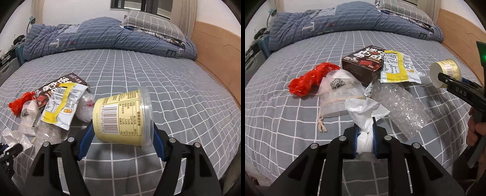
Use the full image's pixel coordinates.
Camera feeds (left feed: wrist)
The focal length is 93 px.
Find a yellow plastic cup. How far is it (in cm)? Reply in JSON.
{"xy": [120, 116], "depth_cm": 9.6}
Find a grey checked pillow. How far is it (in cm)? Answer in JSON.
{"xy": [150, 22], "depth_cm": 61.6}
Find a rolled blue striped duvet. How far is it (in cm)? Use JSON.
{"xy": [98, 34], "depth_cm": 58.9}
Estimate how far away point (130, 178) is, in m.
0.12
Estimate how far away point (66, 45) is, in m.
0.60
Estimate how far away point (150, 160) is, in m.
0.14
